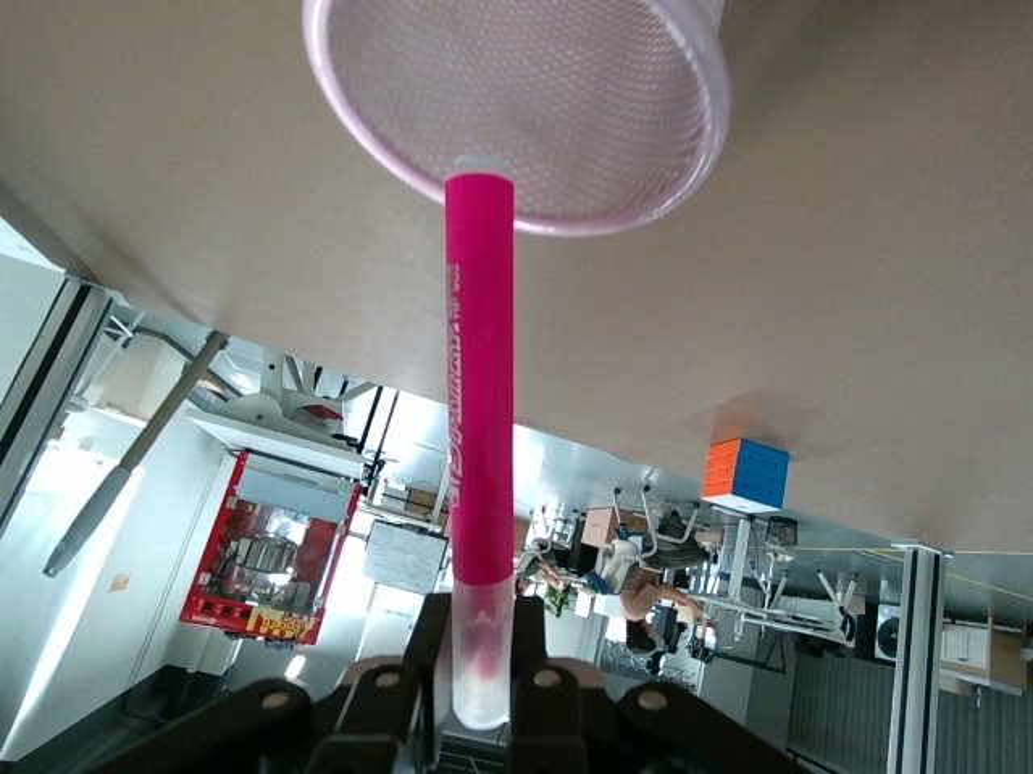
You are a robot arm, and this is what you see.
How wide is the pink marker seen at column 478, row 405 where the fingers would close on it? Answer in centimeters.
1.4 centimeters

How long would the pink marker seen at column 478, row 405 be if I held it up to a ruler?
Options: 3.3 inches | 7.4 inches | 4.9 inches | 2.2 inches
4.9 inches

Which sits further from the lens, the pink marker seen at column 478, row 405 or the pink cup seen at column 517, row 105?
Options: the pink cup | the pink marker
the pink cup

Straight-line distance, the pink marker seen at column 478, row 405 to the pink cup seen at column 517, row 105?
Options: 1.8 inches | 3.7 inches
3.7 inches

